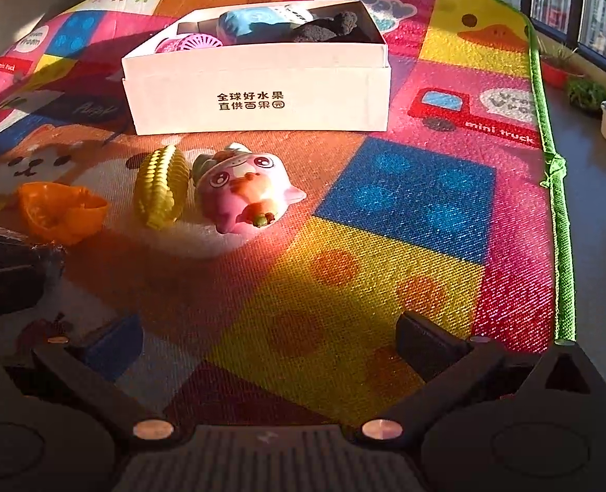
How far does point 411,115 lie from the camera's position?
30.1 centimetres

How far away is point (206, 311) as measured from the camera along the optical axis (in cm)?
16.7

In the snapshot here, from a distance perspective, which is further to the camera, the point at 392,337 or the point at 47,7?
the point at 47,7

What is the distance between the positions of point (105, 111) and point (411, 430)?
0.393 metres

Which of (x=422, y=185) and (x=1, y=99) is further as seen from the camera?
(x=1, y=99)

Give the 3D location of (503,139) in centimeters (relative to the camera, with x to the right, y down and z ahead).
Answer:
(16.1, -8.1, 27.3)

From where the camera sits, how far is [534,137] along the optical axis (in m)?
0.276

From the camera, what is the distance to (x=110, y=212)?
22.0 cm

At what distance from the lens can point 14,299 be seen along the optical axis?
12.5cm

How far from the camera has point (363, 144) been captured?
267mm

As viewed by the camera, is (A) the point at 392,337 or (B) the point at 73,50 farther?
(B) the point at 73,50

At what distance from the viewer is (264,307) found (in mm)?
169

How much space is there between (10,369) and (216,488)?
0.195 feet

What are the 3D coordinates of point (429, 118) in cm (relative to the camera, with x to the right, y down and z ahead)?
(10.6, -10.2, 29.6)

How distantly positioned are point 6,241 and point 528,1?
140.11 inches

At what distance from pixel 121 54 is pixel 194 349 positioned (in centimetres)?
50.1

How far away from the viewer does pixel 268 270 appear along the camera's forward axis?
0.185m
